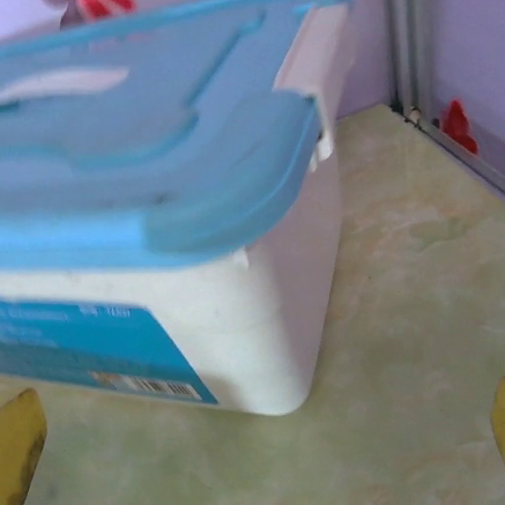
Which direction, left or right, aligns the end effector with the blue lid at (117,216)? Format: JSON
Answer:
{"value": "left"}
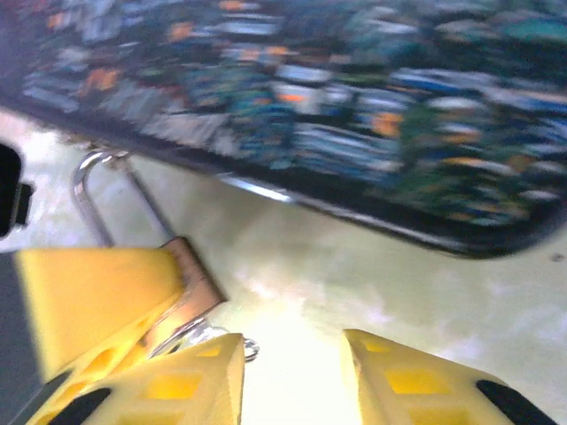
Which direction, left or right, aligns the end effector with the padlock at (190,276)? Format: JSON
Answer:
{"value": "left"}
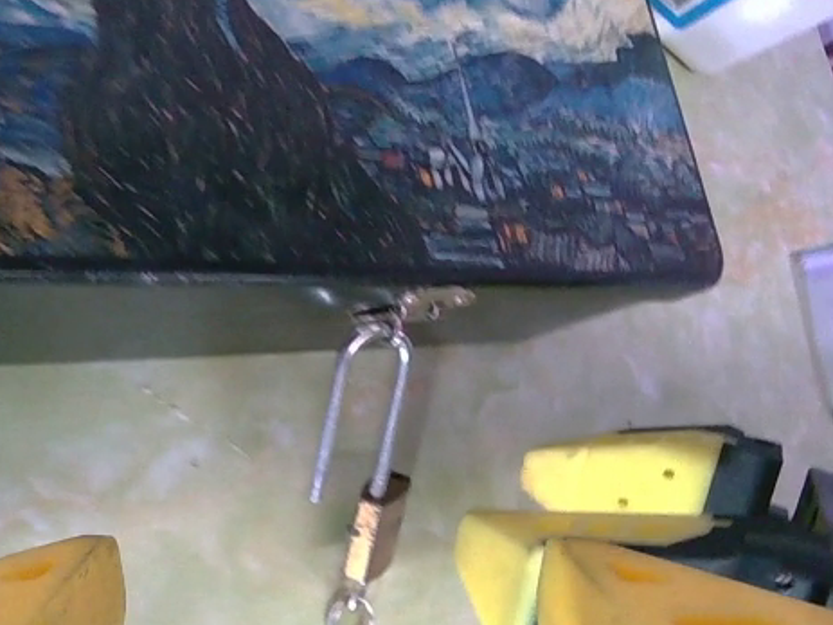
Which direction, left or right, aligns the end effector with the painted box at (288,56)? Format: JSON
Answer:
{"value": "left"}
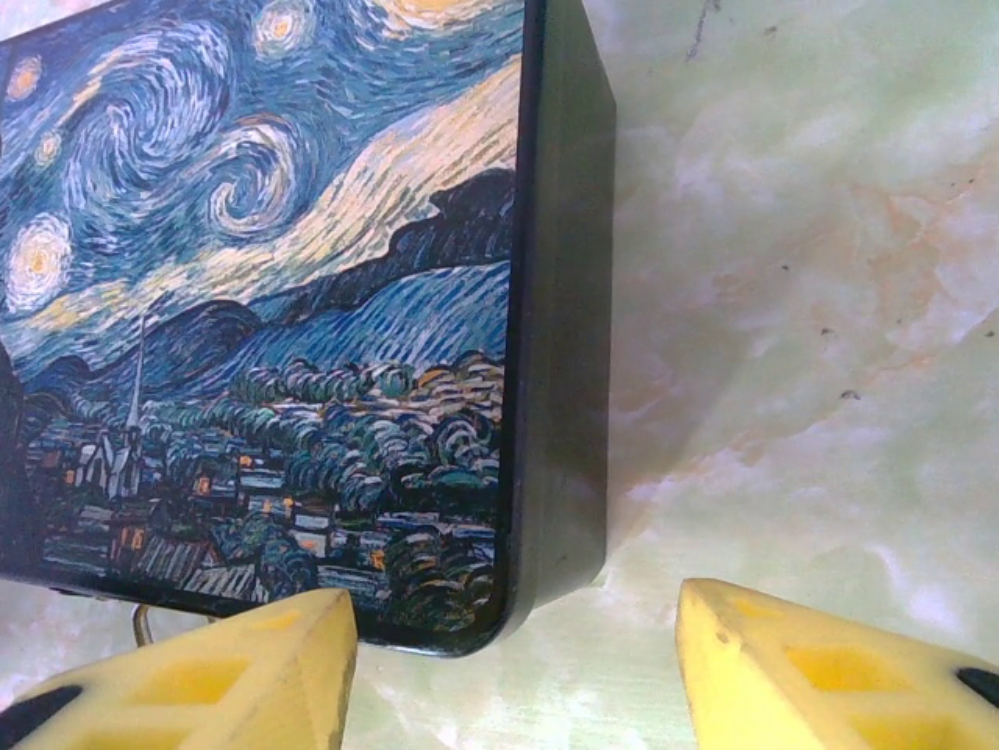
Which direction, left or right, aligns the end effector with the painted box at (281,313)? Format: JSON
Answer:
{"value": "left"}
